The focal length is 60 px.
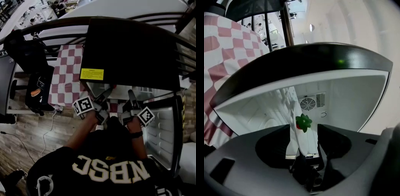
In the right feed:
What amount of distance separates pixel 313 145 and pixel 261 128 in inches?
11.51

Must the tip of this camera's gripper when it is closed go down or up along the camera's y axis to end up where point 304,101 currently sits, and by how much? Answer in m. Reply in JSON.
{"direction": "up", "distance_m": 0.038}

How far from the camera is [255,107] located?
0.770 feet

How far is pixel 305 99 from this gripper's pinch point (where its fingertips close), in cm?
18.2

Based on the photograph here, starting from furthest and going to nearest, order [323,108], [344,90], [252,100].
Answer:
[323,108], [252,100], [344,90]

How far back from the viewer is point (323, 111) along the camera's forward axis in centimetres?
34.7

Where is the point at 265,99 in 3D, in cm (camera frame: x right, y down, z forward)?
(-19.6, 0.7, 28.6)

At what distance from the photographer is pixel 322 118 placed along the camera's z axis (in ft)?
1.238

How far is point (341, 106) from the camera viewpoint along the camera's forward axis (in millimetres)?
199

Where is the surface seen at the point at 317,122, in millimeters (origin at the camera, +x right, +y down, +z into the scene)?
(109, 175, 373)

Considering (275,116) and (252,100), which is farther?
(275,116)

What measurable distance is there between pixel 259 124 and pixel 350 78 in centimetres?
40.8

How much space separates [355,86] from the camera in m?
0.115

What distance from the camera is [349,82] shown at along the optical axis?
0.135 meters

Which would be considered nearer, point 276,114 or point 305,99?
point 305,99

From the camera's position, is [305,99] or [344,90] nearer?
[344,90]

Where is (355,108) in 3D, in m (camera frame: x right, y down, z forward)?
(0.157, 0.033, 0.130)

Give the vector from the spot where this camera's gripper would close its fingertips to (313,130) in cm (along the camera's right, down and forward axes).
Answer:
(6.2, 15.5, 22.7)

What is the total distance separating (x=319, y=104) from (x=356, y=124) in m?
0.202

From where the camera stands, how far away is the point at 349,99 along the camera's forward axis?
0.148 m

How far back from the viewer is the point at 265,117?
11.30 inches

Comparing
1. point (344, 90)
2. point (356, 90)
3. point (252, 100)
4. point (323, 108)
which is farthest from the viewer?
point (323, 108)

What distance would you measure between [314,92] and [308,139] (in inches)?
10.74

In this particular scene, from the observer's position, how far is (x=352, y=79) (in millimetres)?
120

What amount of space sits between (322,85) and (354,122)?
0.195m

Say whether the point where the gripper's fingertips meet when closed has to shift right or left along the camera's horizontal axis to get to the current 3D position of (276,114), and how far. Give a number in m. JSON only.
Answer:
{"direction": "left", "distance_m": 0.177}

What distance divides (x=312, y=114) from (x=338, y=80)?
248mm
